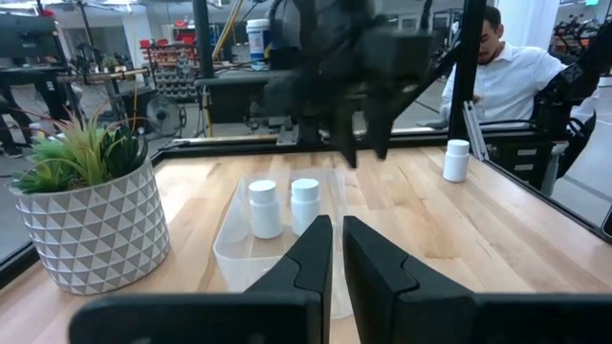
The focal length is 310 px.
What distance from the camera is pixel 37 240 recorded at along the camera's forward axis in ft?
1.083

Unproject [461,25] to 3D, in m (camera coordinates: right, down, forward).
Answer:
(0.329, -0.323, 0.662)

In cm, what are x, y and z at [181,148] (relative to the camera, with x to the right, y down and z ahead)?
(-31.8, -6.6, 76.9)

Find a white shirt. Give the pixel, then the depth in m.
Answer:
(507, 67), 1.153 m

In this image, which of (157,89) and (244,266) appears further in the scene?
(157,89)

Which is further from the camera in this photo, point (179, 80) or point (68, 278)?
point (179, 80)

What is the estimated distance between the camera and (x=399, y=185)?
570 millimetres

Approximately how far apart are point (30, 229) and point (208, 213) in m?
0.228

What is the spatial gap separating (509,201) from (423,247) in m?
0.212

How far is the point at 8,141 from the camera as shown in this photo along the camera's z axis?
3248 millimetres

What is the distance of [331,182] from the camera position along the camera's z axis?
496mm

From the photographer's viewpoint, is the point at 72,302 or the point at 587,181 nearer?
the point at 72,302

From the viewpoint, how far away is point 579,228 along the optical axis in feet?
1.409

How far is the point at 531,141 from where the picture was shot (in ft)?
2.448

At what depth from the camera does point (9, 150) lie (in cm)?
326.7

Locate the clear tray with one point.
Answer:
[230, 252]

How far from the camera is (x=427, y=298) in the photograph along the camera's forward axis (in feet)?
0.179

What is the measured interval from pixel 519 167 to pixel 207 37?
0.963m

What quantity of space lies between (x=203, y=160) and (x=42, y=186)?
411 mm
